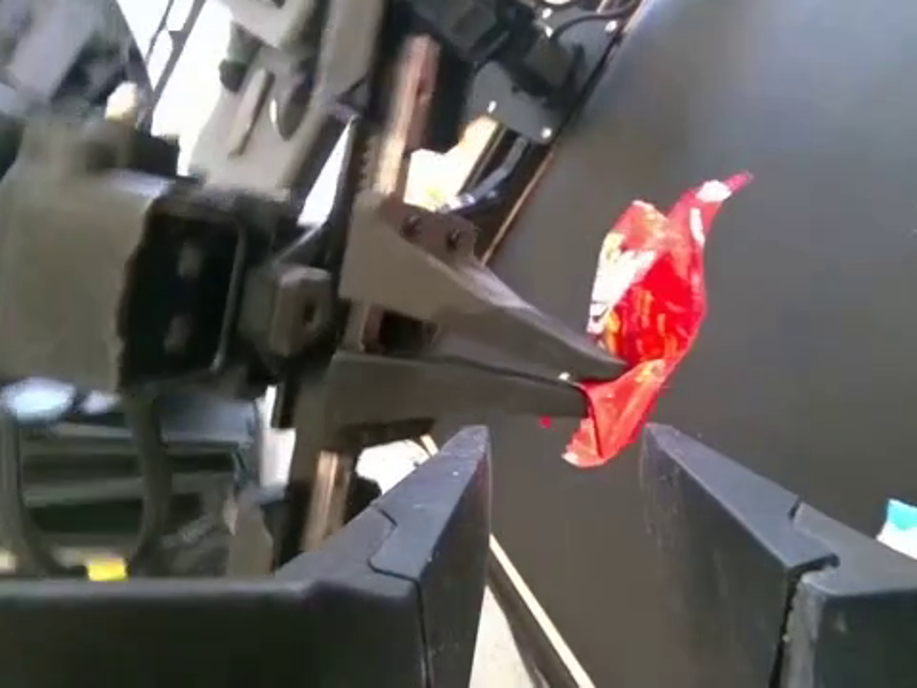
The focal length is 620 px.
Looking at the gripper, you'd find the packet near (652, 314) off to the right in this shot.
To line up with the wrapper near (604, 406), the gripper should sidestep right.
